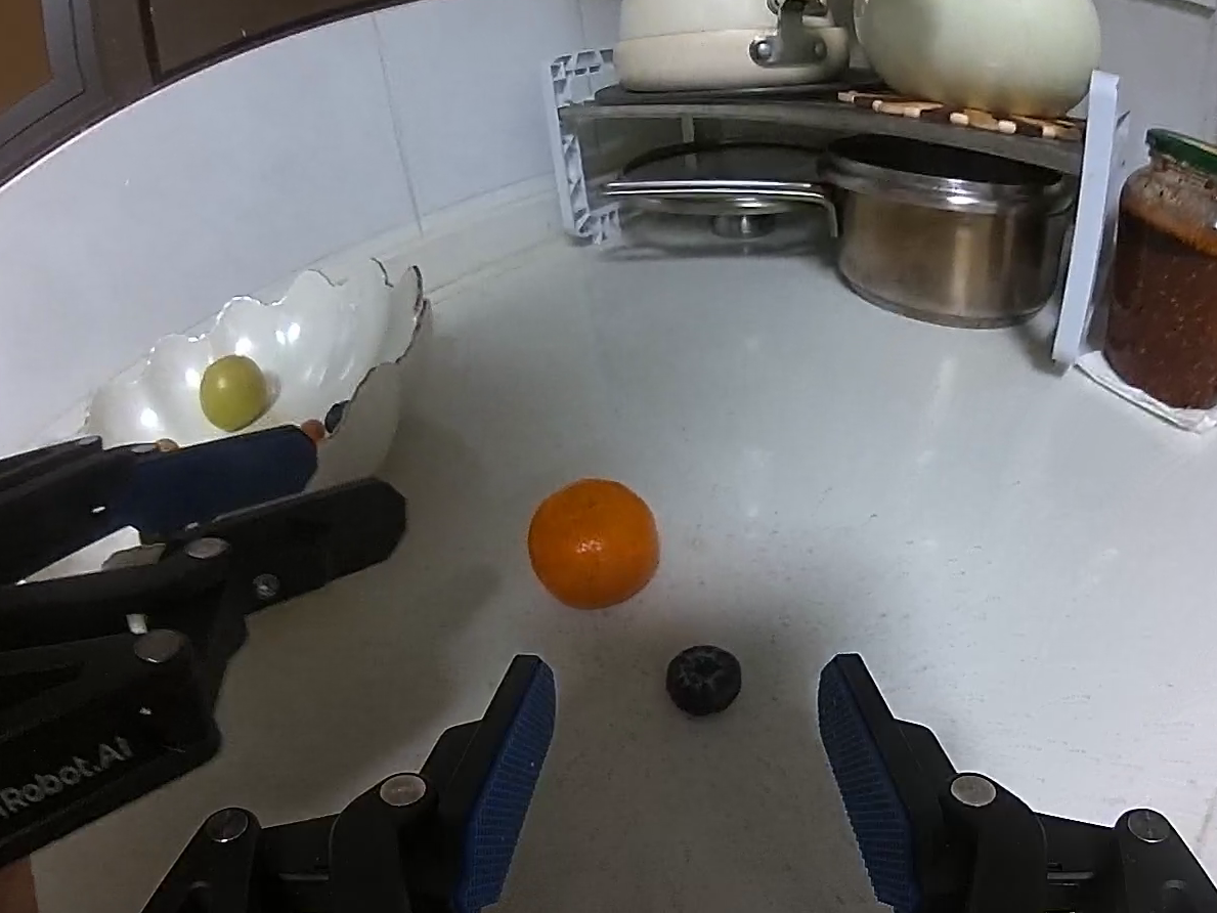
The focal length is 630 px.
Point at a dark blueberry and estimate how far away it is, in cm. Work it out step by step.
Location: (704, 680)
Edge pixels: (664, 681), (742, 681)
Apparent span = 742 − 664 = 78 px
Real span ≈ 2.3 cm
Depth = focal length × real span ÷ apparent span = 630 × 2.3 ÷ 78 = 18.6 cm
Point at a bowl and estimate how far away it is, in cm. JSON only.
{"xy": [349, 328], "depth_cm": 34.1}
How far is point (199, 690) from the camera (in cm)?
6.0
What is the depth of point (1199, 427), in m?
0.255
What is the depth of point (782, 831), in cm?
15.1
